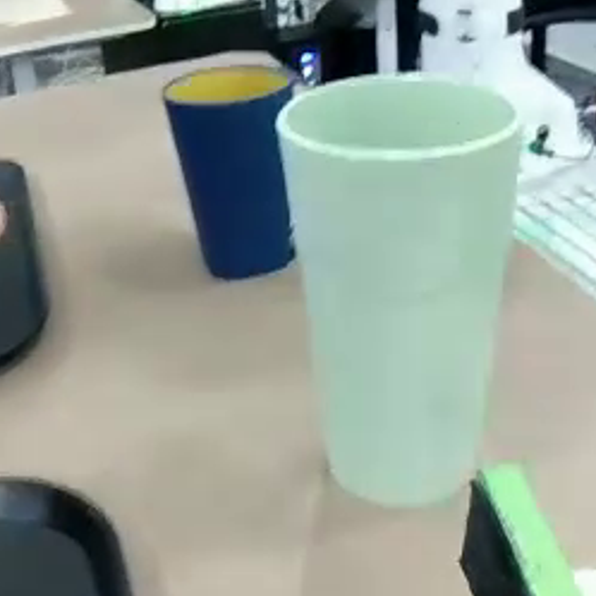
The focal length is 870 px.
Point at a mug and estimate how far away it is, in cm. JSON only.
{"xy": [230, 168], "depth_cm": 49.8}
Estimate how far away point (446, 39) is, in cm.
89.0
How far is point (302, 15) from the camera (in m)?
3.010
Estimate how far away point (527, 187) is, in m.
0.912
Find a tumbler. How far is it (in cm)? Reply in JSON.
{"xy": [403, 290], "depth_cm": 29.2}
